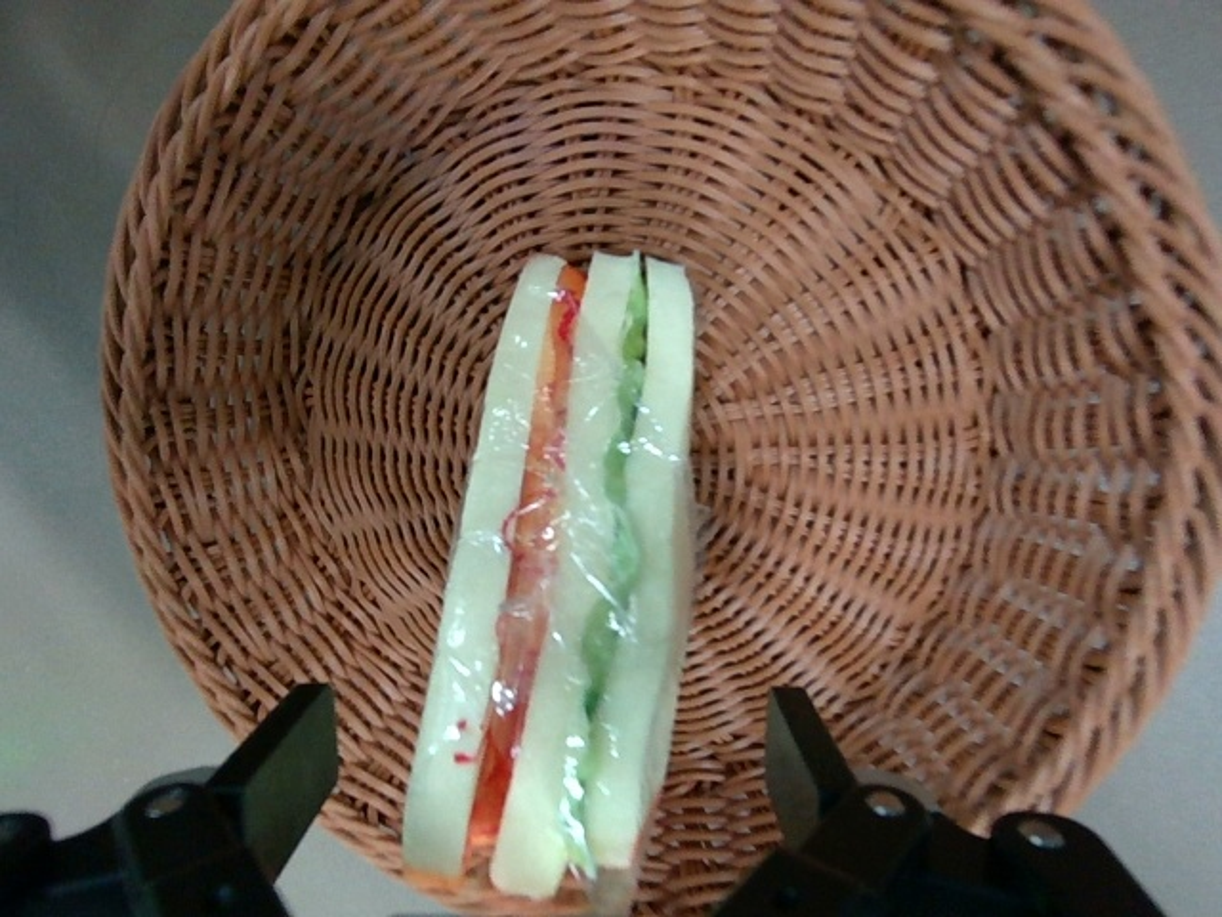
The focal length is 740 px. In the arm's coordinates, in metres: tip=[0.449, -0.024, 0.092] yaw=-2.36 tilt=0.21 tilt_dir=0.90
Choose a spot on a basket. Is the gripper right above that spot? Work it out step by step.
Basket: at (927, 205)
Going straight down, the gripper lands at: (561, 705)
Error right in the image ≈ 0.083 m
Error up in the image ≈ 0.112 m
Image right, in the arm's axes = (cos(yaw), sin(yaw)) = (cos(-2.36), sin(-2.36)) = (-0.710, -0.704)
Image up, in the arm's axes = (-sin(yaw), cos(yaw)) = (0.704, -0.710)
Move = error right × image right + error up × image up = 0.083 × (-0.710, -0.704) + 0.112 × (0.704, -0.710) = (0.020, -0.138) m
New position = tip + move = (0.449, -0.024) + (0.020, -0.138) = (0.469, -0.162) m
Distance to move = √(0.020² + (-0.138)²) = 0.139 m
Lined up (within 0.02 m)? 0.139 ≥ 0.02, so no
